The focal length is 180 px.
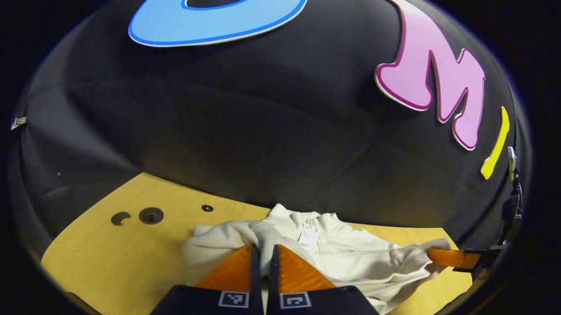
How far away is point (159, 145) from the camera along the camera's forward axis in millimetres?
274

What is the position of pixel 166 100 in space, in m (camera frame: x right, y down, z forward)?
(-0.173, -0.105, 0.216)

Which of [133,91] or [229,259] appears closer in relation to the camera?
[229,259]

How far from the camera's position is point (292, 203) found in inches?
14.09

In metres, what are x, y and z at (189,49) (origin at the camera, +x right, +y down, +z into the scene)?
(-0.119, -0.172, 0.172)

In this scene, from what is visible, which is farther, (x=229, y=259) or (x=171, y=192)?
(x=171, y=192)

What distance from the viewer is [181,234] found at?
0.240 meters

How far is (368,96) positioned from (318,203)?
0.255 metres

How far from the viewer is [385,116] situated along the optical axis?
0.224 meters

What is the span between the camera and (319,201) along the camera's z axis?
34.6 centimetres

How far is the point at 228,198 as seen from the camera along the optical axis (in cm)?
37.3

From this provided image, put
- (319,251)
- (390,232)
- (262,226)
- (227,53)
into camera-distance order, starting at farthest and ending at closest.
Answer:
(390,232)
(319,251)
(227,53)
(262,226)

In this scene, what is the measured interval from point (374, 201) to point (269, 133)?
282 mm

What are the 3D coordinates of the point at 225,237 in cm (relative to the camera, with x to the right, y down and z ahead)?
(-5.0, 8.2, 13.9)

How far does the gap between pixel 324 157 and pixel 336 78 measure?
5.50 inches

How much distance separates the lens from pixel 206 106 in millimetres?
228

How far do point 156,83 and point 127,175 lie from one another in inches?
11.72

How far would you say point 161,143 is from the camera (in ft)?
0.886

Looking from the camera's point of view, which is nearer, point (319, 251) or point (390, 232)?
point (319, 251)

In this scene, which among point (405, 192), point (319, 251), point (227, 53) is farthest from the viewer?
point (405, 192)

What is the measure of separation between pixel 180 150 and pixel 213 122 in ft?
0.323

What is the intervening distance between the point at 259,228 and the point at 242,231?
1.6 cm

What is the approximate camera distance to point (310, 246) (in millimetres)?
283
